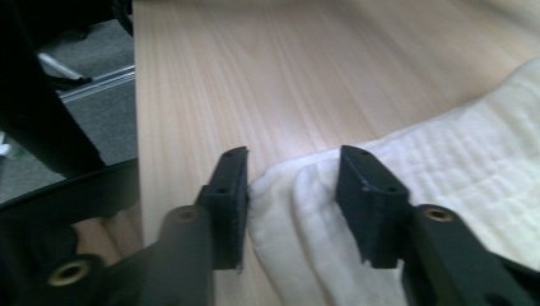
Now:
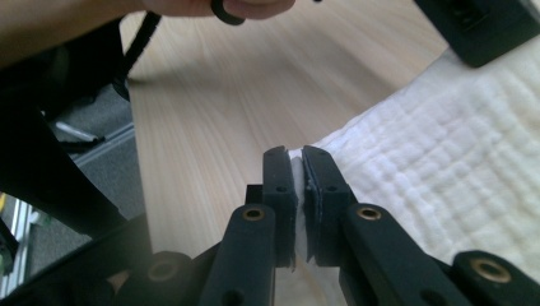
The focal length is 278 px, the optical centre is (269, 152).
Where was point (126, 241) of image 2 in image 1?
[104, 188]
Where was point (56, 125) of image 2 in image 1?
[39, 56]
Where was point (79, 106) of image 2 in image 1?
[68, 40]
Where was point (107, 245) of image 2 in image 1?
[82, 189]
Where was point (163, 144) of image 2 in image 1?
[170, 76]
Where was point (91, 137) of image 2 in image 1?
[76, 75]
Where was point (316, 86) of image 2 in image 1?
[370, 38]
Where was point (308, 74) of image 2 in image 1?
[361, 23]
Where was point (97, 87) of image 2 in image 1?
[90, 22]
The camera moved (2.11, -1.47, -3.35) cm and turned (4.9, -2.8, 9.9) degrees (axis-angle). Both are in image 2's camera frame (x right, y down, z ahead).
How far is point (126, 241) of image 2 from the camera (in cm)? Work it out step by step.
Same point in image 1: (104, 188)
Lens distortion: small
Corrected for the turn = (104, 188) rotated by (-4.9, 2.8, -9.9) degrees = (129, 238)
Parallax in x = 129 - 126 = 3 px, too small to triangulate
Estimated depth ≈ 34.0 cm
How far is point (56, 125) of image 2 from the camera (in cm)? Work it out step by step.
Same point in image 1: (39, 56)
Lens distortion: small
Corrected for the turn = (39, 56) rotated by (-4.9, 2.8, -9.9) degrees = (55, 122)
Parallax in y = 122 - 125 = -3 px, too small to triangulate
Estimated depth ≈ 137.6 cm
